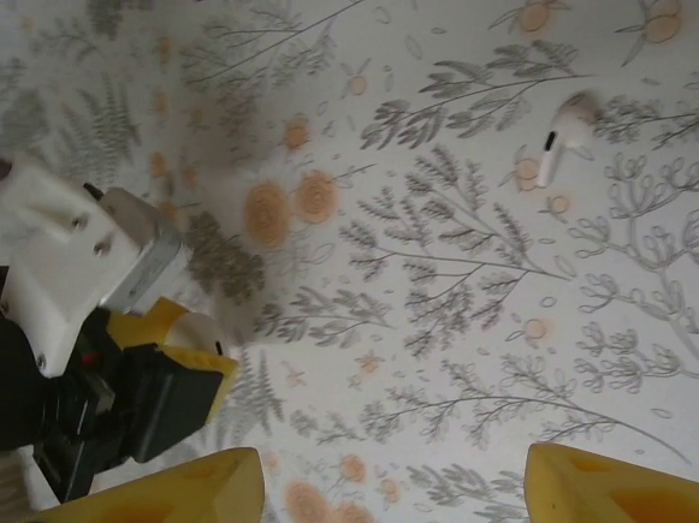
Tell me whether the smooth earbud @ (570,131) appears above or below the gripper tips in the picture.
above
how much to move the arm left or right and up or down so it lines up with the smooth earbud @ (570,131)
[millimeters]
right: 69 mm, up: 50 mm
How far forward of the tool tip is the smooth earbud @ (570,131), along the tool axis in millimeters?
117 mm
